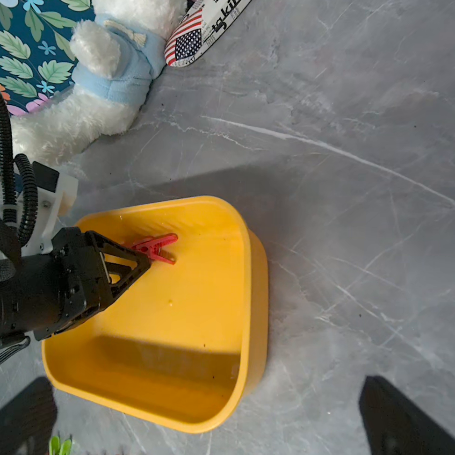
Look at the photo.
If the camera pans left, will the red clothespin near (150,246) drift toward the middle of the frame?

yes

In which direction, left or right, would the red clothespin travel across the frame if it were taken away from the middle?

left

